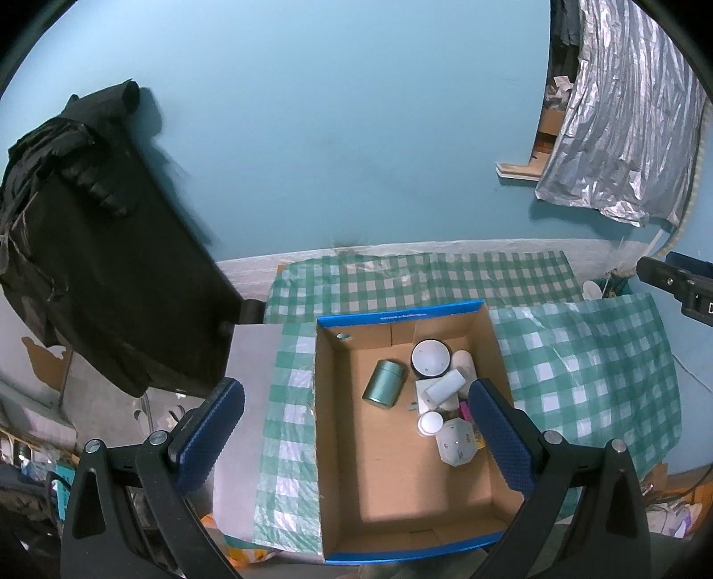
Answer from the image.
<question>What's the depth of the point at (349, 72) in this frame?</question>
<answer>Around 44.5 centimetres.</answer>
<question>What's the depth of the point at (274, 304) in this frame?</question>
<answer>Around 90.5 centimetres.</answer>
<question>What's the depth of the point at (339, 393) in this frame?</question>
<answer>Around 40.0 centimetres.</answer>
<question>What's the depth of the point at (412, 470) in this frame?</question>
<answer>Around 32.5 centimetres.</answer>
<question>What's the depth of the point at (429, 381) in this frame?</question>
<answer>Around 36.7 centimetres.</answer>
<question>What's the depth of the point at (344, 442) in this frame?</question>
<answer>Around 35.9 centimetres.</answer>
